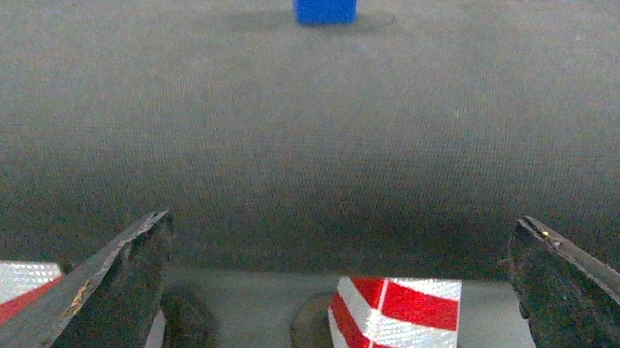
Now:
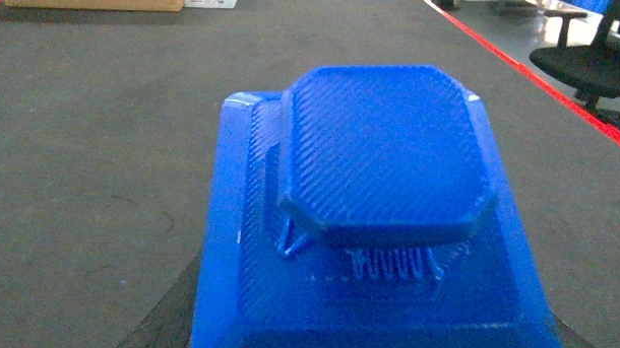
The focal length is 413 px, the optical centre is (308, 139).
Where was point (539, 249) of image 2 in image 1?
out of view
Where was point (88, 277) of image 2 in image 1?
[305, 39]
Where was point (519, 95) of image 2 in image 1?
out of view
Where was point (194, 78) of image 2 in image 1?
out of view
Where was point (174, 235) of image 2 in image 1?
[395, 22]
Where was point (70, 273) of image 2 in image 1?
[280, 36]
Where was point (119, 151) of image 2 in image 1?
out of view
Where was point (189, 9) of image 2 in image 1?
out of view
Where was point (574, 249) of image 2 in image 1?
out of view
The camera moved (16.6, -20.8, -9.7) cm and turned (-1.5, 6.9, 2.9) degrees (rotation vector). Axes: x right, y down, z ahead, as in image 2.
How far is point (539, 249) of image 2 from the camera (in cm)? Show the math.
Match in image 1: out of view, so can't triangulate
Depth by eye ≈ 43.8 cm
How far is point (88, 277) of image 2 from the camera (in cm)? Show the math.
Match in image 1: (305, 39)
Lens distortion: small
With the camera's turn undone = (305, 39) rotated by (1.5, -6.9, -2.9) degrees = (249, 28)
Shift in y = 28 - 277 = -249 px
Pixels from centre = 28 - 139 = -111 px
Depth = (focal length × move down - pixels from centre × move ahead) / shift = (413 × (-20.8) - (-111) × (-9.7)) / (-249) = (-8590.4 - 1076.7) / (-249) = -9667.1 / (-249) = 38.8 cm
